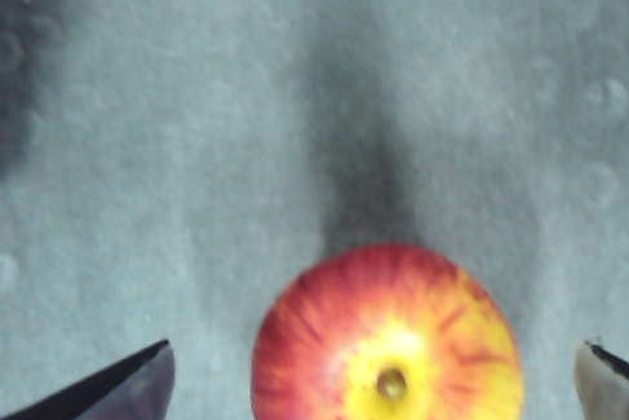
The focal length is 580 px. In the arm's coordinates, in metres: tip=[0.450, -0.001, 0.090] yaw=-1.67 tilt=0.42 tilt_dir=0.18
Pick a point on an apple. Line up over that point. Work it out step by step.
Apple: at (386, 381)
Going straight down, the gripper lands at: (386, 349)
Error right in the image ≈ 0.000 m
Error up in the image ≈ -0.008 m
Image right, in the arm's axes = (cos(yaw), sin(yaw)) = (cos(-1.67), sin(-1.67)) = (-0.099, -0.995)
Image up, in the arm's axes = (-sin(yaw), cos(yaw)) = (0.995, -0.099)
Move = error right × image right + error up × image up = 0.000 × (-0.099, -0.995) + (-0.008) × (0.995, -0.099) = (-0.008, 0.001) m
New position = tip + move = (0.450, -0.001) + (-0.008, 0.001) = (0.442, 0.000) m
Length of the move = √((-0.008)² + 0.001²) = 0.008 m
Lined up before the move (within 0.02 m)? 0.008 < 0.02, so yes
